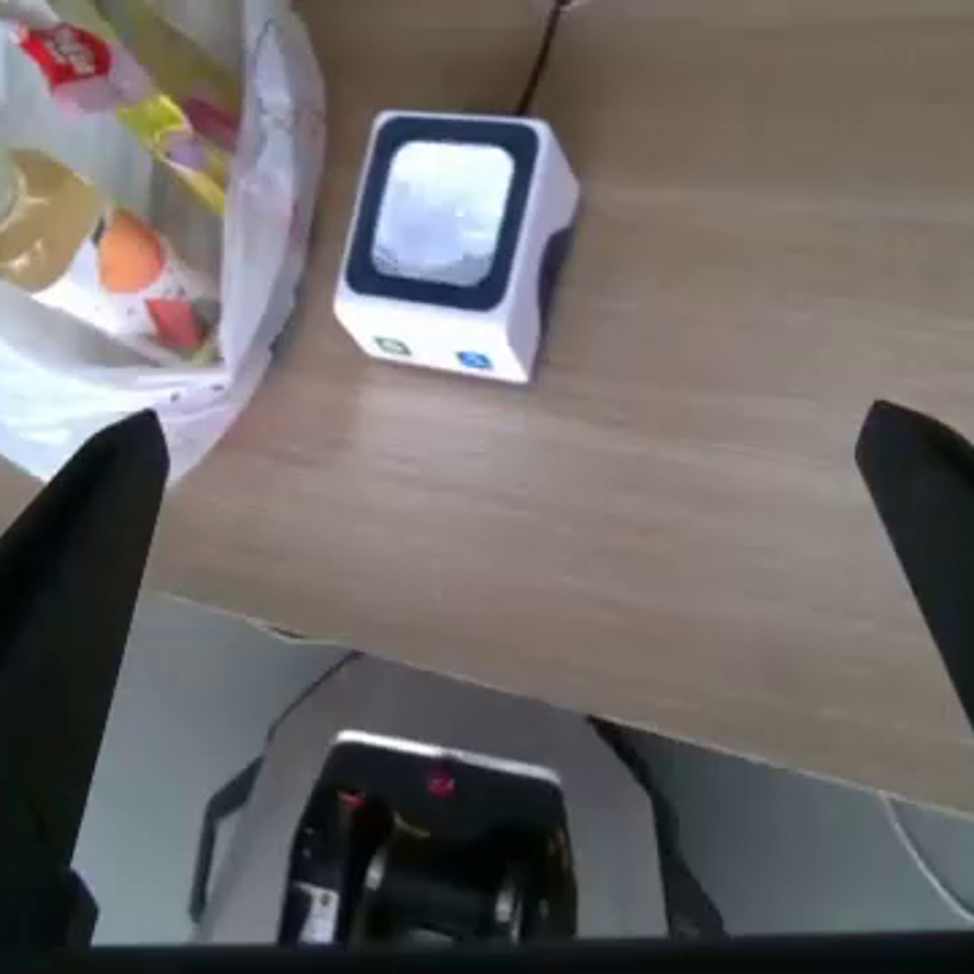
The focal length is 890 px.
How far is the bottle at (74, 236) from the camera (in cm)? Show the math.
Physical size ≈ 5.9 cm
Endpoints: (36, 295), (102, 196)
Size in pixels = √((102 - 36)² + (295 - 196)²) = 119 px
Depth = focal length × physical size / size in pixels = 890 × 5.9 / 119 = 44.1 cm
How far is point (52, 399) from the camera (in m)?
0.443
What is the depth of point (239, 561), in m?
0.468
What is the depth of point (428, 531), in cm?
43.9
